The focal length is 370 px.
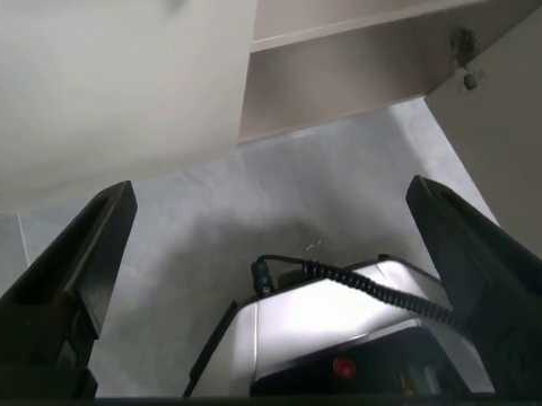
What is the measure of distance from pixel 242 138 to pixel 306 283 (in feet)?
0.862

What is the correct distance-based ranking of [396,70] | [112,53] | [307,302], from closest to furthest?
1. [112,53]
2. [307,302]
3. [396,70]

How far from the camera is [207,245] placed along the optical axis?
28.29 inches

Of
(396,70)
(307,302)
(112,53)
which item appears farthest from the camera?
(396,70)

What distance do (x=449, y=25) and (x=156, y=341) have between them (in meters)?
0.742

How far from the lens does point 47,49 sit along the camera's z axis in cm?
24.0

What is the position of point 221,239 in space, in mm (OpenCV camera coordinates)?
(-99, 73, 725)

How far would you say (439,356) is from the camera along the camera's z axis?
50.5 centimetres

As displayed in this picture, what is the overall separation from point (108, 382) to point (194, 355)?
0.165 m

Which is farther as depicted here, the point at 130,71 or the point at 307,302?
the point at 307,302

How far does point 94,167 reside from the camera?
49.6 cm

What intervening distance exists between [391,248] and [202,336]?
42.3 cm

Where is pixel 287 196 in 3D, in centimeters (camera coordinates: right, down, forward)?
(3.1, -1.3, 75.9)

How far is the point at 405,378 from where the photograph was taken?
0.495m

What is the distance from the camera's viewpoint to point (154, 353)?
67.8cm

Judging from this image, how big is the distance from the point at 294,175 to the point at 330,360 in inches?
14.96

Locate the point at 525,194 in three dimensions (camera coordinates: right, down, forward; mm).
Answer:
(389, -13, 586)

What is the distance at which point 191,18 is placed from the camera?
0.262 metres

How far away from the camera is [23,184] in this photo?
0.462 metres

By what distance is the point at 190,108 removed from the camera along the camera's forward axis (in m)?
0.414

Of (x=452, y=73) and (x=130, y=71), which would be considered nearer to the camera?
(x=130, y=71)

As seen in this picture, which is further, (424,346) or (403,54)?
(403,54)

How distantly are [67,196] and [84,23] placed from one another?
1.423 feet
